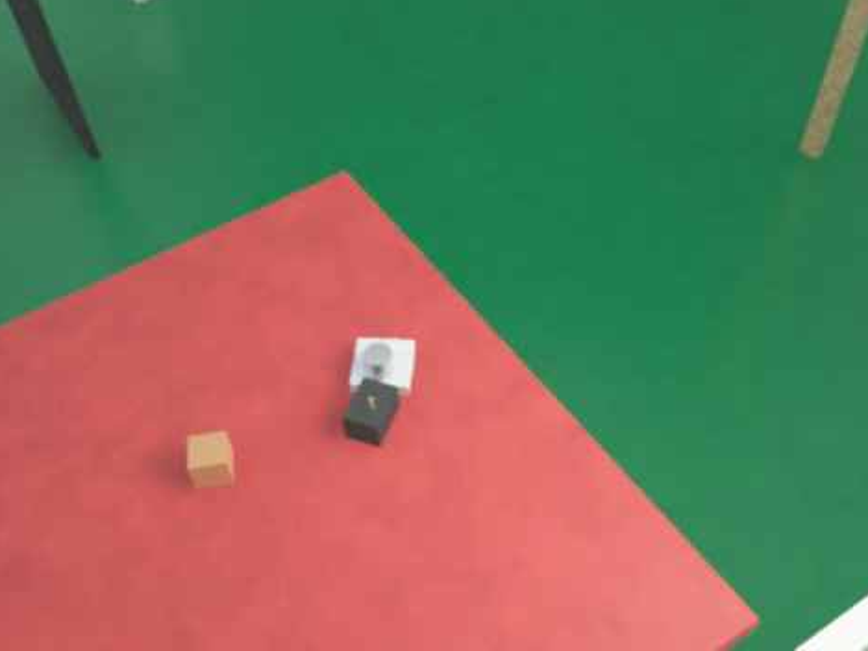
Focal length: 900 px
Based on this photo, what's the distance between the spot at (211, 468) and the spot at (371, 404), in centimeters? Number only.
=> 19.8
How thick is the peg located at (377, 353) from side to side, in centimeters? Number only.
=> 3.7
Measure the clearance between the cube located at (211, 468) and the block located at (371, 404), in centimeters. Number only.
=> 13.8
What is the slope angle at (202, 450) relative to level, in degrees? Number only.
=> 0
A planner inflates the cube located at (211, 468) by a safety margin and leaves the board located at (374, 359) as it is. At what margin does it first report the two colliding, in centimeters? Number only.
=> 16.3
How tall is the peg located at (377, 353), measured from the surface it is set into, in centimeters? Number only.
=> 3.1
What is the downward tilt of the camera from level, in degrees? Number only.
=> 50
